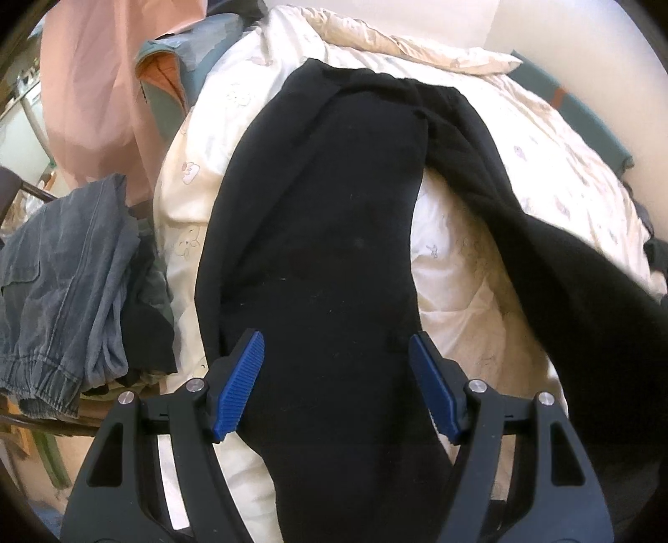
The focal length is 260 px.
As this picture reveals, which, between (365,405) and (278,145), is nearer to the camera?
(365,405)

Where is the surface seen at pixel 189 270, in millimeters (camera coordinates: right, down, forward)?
(-163, 3, 254)

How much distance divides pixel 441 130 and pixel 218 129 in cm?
37.7

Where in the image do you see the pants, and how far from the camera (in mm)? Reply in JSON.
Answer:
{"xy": [317, 250], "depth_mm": 264}

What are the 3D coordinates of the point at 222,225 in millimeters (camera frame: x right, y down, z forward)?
(-113, -42, 237)

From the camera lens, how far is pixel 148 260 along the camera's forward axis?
0.245m

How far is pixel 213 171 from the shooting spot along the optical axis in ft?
0.905

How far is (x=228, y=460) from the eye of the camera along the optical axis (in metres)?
0.165

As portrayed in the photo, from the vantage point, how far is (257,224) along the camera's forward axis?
0.258 meters

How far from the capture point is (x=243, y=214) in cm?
25.4

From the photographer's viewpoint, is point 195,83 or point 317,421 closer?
point 317,421

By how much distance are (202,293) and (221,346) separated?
1.95 inches

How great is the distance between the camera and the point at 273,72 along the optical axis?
15.05 inches

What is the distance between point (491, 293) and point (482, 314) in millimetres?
36

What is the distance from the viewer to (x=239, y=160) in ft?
0.903

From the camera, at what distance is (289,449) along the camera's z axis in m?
0.171

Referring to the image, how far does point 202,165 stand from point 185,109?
0.389 ft

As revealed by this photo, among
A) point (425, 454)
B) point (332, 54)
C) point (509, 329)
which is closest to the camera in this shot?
point (425, 454)
